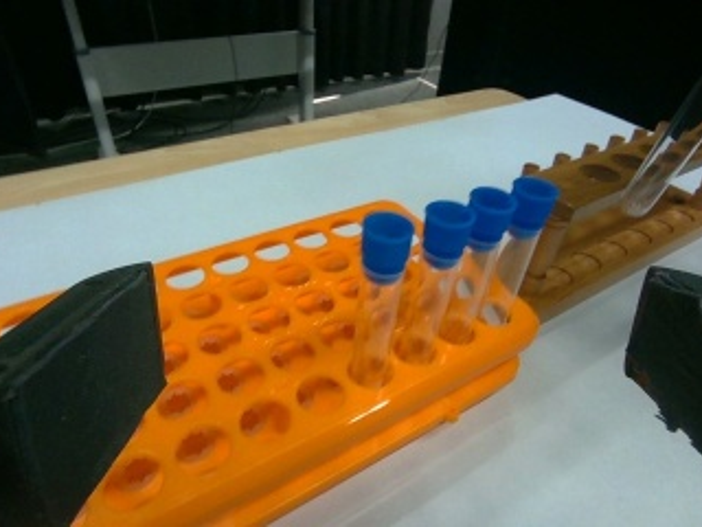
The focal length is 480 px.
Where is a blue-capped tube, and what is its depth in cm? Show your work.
Location: (385, 225)
Edge pixels: (359, 296), (398, 302)
Size in the image = sqrt((398 - 359)^2 + (302 - 296)^2) = 39 px
Physical size ≈ 1.3 cm
Depth = focal length * physical size / size in the image = 480 * 1.3 / 39 = 16.0 cm
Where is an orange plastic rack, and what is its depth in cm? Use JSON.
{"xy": [262, 427], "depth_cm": 17.2}
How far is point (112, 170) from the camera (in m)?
0.437
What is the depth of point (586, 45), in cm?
111.0
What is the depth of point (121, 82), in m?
1.533
